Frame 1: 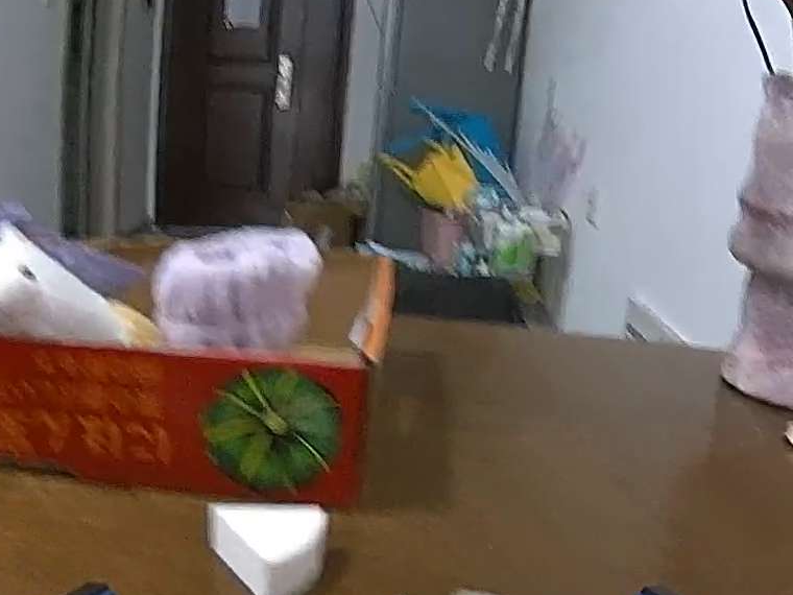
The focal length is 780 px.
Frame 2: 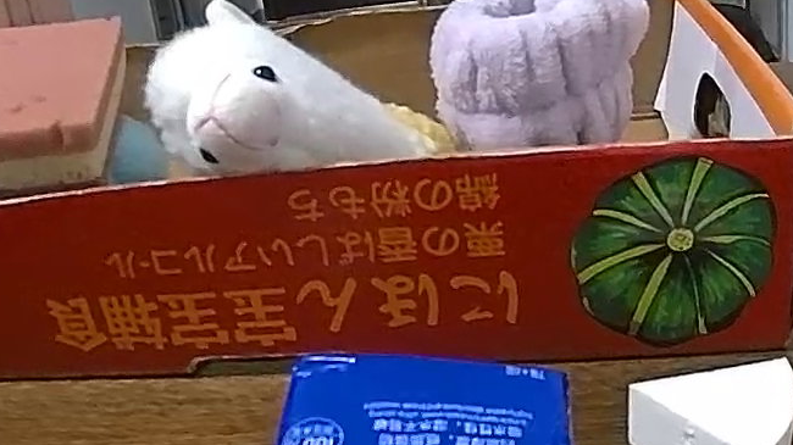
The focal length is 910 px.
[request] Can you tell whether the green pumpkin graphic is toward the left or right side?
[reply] right
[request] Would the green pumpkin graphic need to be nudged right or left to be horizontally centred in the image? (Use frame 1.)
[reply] right
